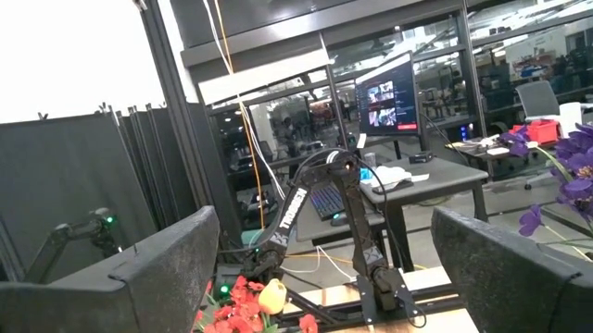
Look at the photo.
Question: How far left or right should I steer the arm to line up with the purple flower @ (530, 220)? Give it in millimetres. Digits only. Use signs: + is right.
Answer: 228

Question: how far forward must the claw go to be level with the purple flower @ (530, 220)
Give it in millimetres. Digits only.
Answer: 175

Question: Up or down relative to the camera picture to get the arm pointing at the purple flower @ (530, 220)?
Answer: down

